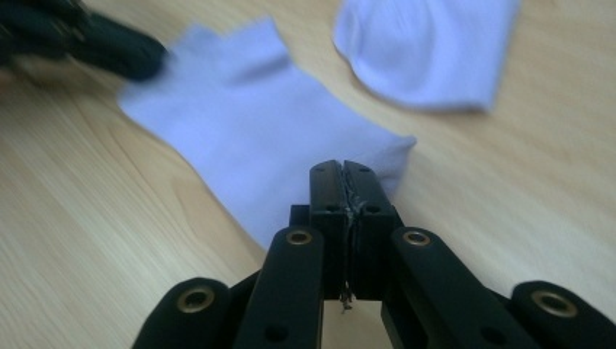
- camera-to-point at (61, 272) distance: 15.1 cm
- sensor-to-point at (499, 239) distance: 14.2 cm
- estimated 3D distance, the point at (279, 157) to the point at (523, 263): 12.1 cm
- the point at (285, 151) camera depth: 16.3 cm
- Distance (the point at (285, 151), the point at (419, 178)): 6.8 cm
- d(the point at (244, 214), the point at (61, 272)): 9.2 cm
